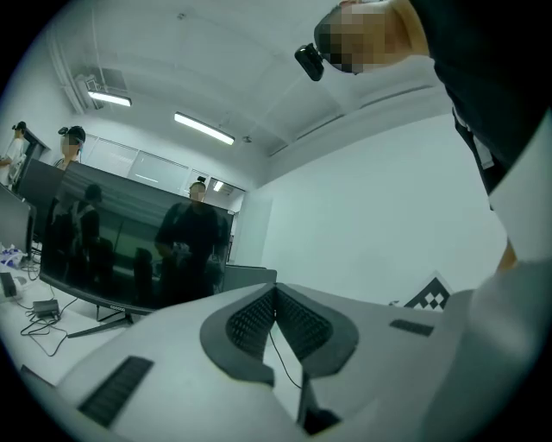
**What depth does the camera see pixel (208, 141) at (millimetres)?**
Roughly 2596 millimetres.

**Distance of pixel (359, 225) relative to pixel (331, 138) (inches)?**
Roughly 70 inches.

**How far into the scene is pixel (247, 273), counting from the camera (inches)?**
Roughly 22 inches.

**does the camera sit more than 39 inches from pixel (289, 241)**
Yep.

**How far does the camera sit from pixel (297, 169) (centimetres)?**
Roughly 215 centimetres.

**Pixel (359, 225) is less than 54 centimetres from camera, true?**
Nope.

